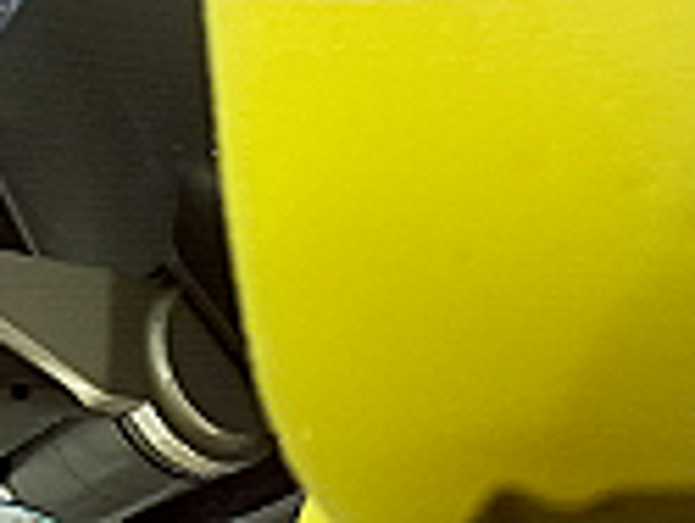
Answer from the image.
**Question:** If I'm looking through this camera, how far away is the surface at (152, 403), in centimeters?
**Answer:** 25.0 centimeters

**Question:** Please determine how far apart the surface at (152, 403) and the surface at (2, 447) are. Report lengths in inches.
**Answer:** 4.0 inches

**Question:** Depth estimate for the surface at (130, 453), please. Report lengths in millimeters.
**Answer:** 260 millimeters

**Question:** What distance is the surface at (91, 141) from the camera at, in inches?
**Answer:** 15.2 inches

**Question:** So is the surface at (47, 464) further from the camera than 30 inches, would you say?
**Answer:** no

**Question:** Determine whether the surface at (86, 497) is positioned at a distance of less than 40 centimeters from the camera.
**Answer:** yes

